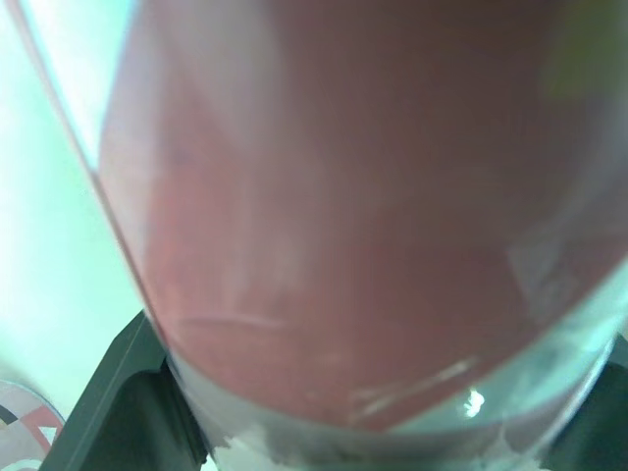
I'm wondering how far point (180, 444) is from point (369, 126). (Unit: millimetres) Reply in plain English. A straight line from point (369, 126) to point (180, 444) would be 80 mm long.
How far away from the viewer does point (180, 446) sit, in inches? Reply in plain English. Seen from the camera, point (180, 446) lies at a depth of 2.6 in.
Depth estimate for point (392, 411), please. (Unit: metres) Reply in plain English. The camera sees point (392, 411) at a depth of 0.064 m.
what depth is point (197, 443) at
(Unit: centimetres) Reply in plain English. Seen from the camera, point (197, 443) lies at a depth of 6.8 cm.
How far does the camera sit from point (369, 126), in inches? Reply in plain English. In this image, the depth of point (369, 126) is roughly 3.8 in.
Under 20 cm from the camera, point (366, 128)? yes
